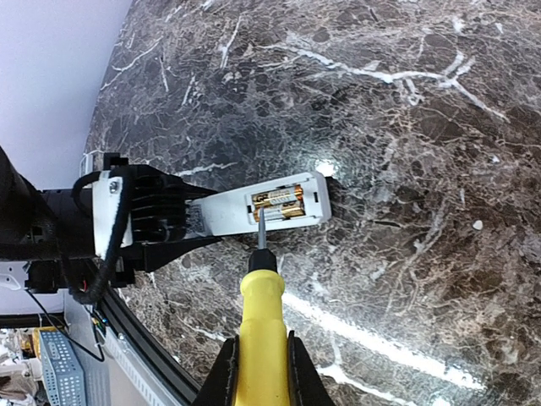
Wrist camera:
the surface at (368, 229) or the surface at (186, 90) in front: surface at (368, 229)
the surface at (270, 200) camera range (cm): 21.0
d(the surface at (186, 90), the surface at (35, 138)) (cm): 49.0
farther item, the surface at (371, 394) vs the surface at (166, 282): surface at (166, 282)
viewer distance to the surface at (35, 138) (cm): 53.3
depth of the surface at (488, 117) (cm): 13.5
